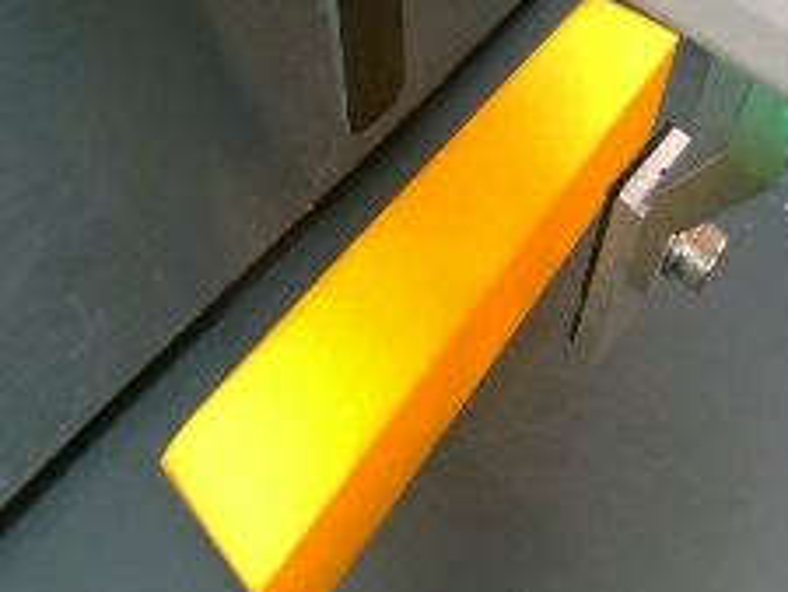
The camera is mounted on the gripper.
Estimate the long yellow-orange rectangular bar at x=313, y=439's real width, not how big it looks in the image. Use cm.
It measures about 5.3 centimeters.
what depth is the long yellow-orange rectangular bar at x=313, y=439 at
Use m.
The depth is 0.130 meters.
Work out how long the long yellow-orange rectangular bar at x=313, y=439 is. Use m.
I'd say 0.196 meters.
